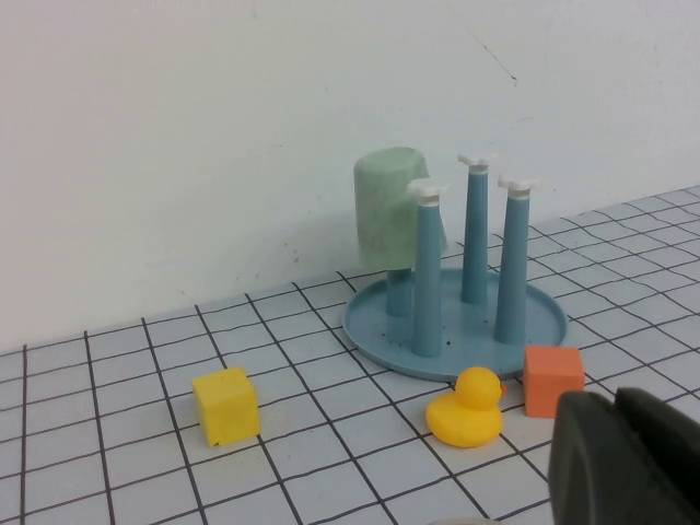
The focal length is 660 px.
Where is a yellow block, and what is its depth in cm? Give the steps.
Location: (224, 394)
Edge pixels: (218, 372), (235, 441)
Size in the image = sqrt((235 - 218)^2 + (441 - 372)^2) = 71 px
Real size ≈ 4.6 cm
Depth = focal length * real size / size in the image = 660 * 4.6 / 71 = 42.8 cm
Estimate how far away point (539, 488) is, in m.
0.392
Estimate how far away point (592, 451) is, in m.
0.091
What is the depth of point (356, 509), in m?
0.379
